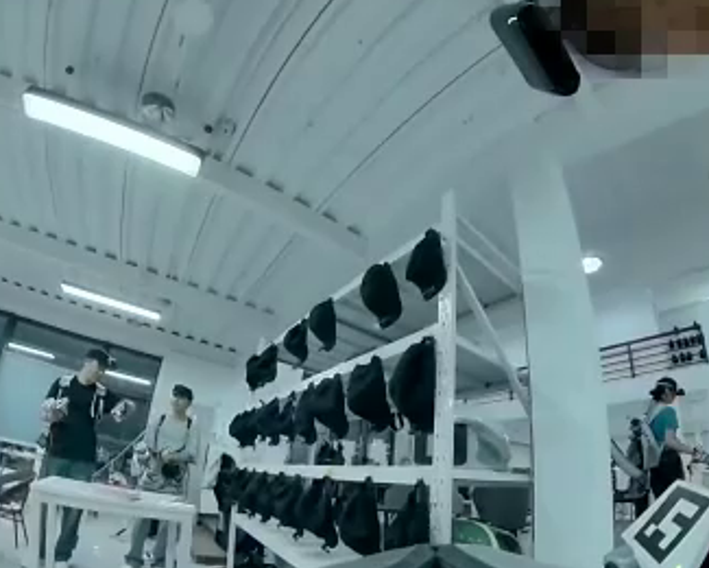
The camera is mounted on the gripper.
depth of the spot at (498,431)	1.0 meters
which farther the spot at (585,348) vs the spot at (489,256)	The spot at (489,256)
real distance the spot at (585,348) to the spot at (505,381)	0.4 meters
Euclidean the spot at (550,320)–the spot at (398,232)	1.9 meters
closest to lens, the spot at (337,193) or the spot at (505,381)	The spot at (505,381)
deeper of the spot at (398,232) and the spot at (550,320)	The spot at (398,232)
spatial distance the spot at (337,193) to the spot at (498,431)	2.1 meters
